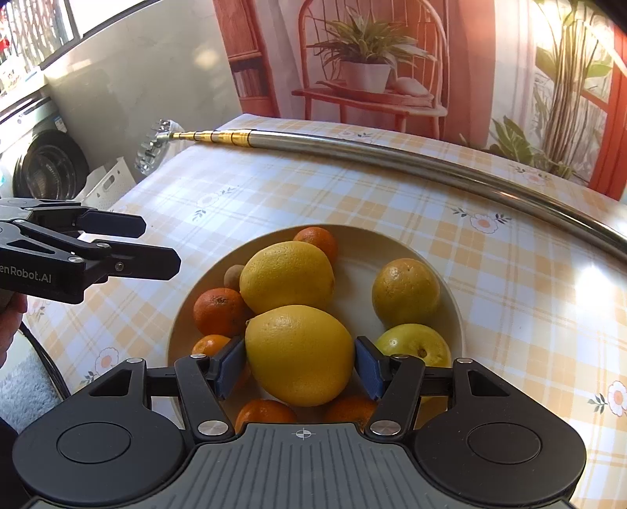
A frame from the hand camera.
Q: Reply with right or left: which side of the mottled yellow round fruit near (406, 289) is the large lemon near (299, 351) on in the image?
A: left
Q: Tell me whether the large lemon needs to go down or up in the image to reach the bowl near (364, 251).
A: up
Q: Versus the mottled yellow round fruit near (406, 289), is the large lemon closer or farther in camera depth?
A: closer
Q: Compared with the large lemon, is the bowl near (364, 251) farther from the camera or closer to it?
A: farther
Q: Does the large lemon measure over 8 cm across?
A: no
